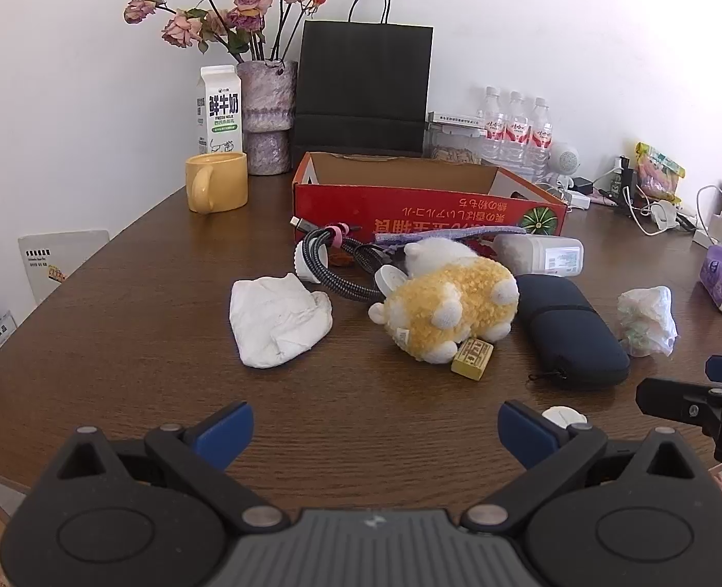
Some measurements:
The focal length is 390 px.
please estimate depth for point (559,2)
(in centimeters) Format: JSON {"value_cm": 64.3}
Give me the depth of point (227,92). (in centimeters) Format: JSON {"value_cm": 62.4}
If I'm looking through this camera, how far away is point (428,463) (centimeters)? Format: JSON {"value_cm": 18.9}
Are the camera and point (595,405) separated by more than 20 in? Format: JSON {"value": false}
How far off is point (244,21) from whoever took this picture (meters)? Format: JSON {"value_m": 0.534}
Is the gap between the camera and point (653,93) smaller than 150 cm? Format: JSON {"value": true}
